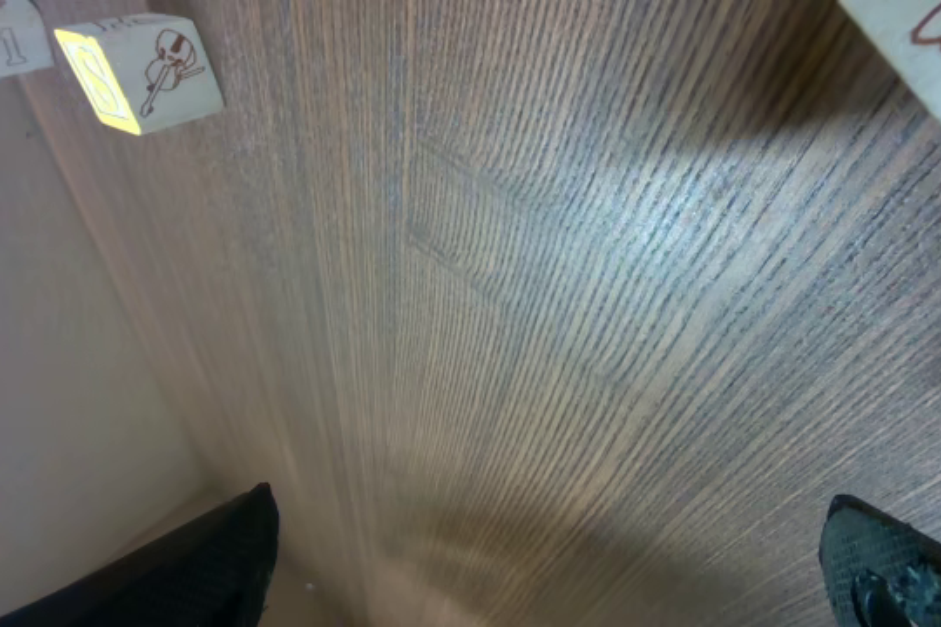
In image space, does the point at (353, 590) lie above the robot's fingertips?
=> No.
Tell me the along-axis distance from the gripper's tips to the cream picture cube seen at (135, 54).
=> About 11.6 centimetres.
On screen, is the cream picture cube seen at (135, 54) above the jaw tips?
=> Yes.
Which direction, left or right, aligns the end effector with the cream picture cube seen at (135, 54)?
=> Left.
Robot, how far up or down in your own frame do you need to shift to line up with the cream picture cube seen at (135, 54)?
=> 7.2 centimetres up.
